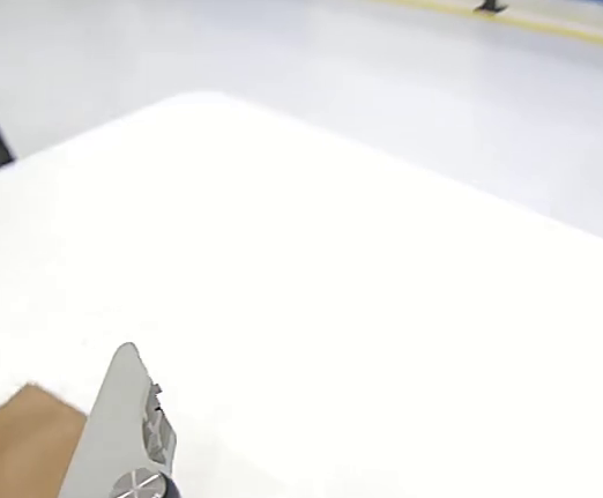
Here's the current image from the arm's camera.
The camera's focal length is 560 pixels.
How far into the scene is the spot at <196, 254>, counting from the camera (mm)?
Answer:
Somewhere near 507 mm.
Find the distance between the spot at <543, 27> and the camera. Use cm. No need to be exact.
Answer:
Depth: 270 cm.
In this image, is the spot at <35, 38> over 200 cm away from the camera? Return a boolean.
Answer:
true
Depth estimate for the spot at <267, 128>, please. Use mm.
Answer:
About 675 mm.
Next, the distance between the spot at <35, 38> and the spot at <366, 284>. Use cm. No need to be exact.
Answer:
It's about 340 cm.
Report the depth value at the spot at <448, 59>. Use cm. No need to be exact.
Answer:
The spot at <448, 59> sits about 250 cm away.
